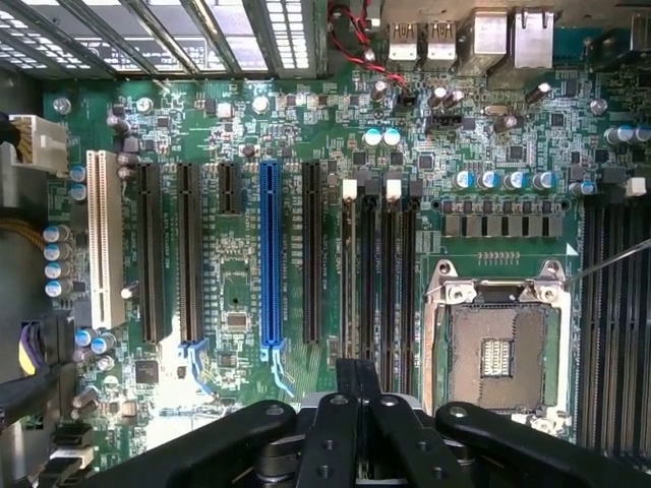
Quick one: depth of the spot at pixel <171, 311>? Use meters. About 0.206 m
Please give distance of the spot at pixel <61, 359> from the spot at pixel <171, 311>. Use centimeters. About 5.6 cm
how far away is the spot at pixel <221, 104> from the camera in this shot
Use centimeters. About 20.0 cm
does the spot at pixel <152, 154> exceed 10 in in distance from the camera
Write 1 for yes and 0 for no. 0
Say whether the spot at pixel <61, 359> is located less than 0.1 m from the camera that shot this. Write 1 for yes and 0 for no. 0
